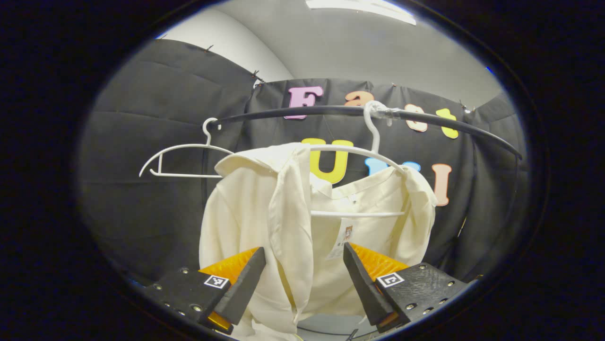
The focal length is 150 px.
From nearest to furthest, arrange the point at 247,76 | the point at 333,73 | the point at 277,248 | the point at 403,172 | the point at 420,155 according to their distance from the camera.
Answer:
the point at 277,248, the point at 403,172, the point at 420,155, the point at 247,76, the point at 333,73

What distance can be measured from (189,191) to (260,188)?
917 mm

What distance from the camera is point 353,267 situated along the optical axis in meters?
0.10

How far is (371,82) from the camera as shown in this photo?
36.02 inches

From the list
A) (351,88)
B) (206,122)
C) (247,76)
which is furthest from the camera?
(247,76)

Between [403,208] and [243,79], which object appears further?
[243,79]

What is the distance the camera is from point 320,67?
6.950 ft

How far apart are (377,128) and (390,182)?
0.76 m

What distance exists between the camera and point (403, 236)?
214 mm

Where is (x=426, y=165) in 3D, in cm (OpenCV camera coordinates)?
(77.9, -5.4, 69.9)

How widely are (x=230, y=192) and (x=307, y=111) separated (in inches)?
8.35

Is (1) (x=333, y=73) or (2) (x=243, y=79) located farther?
(1) (x=333, y=73)

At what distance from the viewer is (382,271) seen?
0.248 feet

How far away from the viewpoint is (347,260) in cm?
12.4

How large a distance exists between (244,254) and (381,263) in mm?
124

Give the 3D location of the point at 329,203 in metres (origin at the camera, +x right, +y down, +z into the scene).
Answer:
(0.042, 0.052, 0.220)

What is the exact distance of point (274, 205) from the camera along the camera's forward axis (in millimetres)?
135

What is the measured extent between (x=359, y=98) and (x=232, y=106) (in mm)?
994

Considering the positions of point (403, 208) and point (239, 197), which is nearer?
point (239, 197)

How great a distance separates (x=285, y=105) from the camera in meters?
1.08

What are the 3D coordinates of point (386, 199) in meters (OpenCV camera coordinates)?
(0.160, 0.056, 0.247)

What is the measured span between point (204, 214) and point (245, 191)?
2.61 inches

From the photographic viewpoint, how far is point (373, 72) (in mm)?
1827
